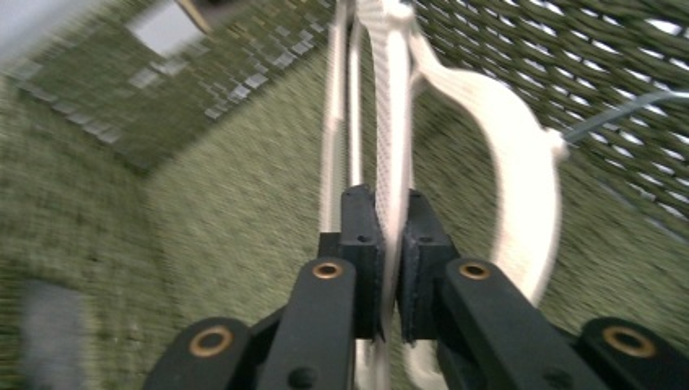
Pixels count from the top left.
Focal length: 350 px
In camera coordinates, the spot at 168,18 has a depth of 24.4 centimetres.
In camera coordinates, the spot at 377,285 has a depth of 8.2 centimetres.
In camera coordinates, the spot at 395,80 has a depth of 9.1 centimetres.
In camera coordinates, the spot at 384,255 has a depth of 8.8 centimetres.
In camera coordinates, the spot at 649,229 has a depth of 17.0 centimetres.
